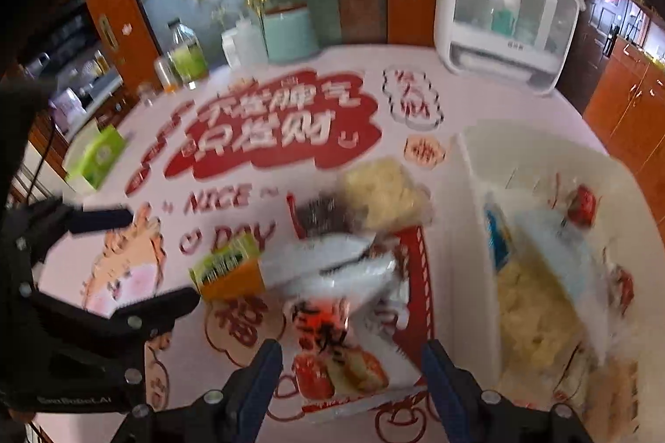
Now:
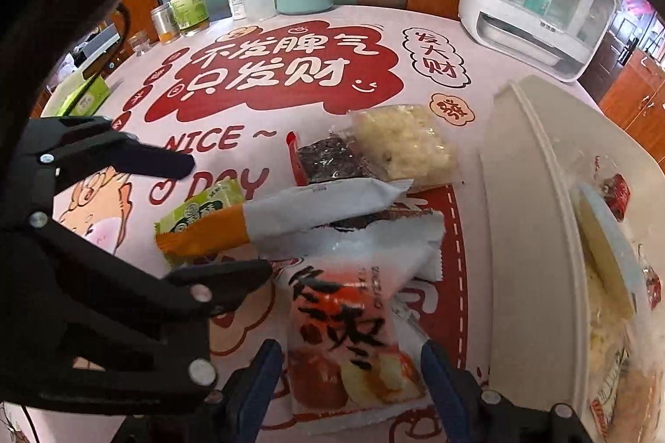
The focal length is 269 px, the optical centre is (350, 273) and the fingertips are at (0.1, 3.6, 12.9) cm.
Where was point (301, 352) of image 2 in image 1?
[301, 358]
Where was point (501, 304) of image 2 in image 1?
[459, 318]
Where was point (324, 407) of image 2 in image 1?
[320, 398]
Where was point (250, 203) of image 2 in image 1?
[263, 256]
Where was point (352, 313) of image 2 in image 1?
[327, 327]
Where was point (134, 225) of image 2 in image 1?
[169, 272]
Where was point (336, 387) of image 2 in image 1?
[326, 381]
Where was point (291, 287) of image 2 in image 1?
[291, 313]
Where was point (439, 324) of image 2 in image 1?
[409, 336]
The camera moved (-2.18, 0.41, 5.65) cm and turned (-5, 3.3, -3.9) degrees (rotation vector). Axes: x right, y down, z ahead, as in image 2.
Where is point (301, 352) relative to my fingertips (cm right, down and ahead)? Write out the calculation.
Same point in image 1: (301, 358)
Lens distortion: too large to triangulate
Depth by eye ≈ 11.4 cm
Right of the camera ≈ -2.2 cm
Down from the camera ≈ 3.5 cm
Offset = (right, down, depth) − fingertips = (-2.2, 3.5, 11.4) − (0.1, 3.6, 12.9) = (-2.3, -0.1, -1.5) cm
If I closed now, would that point be between the fingertips? maybe
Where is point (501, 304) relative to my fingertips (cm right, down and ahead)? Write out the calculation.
Same point in image 1: (459, 318)
Lens distortion: too large to triangulate
Depth by eye ≈ 14.5 cm
Right of the camera ≈ 9.2 cm
Down from the camera ≈ 1.9 cm
Offset = (right, down, depth) − fingertips = (9.2, 1.9, 14.5) − (0.1, 3.6, 12.9) = (9.1, -1.7, 1.6) cm
If I closed now, would that point be between the fingertips? no
